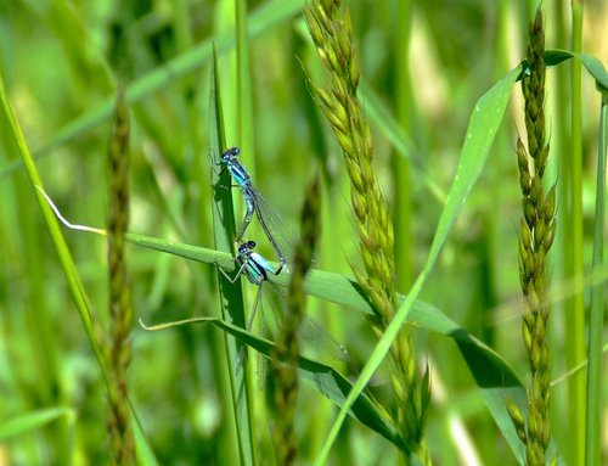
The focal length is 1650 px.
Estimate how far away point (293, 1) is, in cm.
40.9
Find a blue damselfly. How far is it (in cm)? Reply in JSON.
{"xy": [255, 207], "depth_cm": 41.1}
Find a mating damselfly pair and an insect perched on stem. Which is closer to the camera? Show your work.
Mating damselfly pair: at (275, 240), depth ~ 42.5 cm
Insect perched on stem: at (258, 279), depth ~ 37.7 cm
Comparison: 37.7 < 42.5
Answer: insect perched on stem
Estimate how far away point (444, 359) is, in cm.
50.0
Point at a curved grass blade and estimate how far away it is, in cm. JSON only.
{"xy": [355, 297], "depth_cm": 31.8}
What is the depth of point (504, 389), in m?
0.329
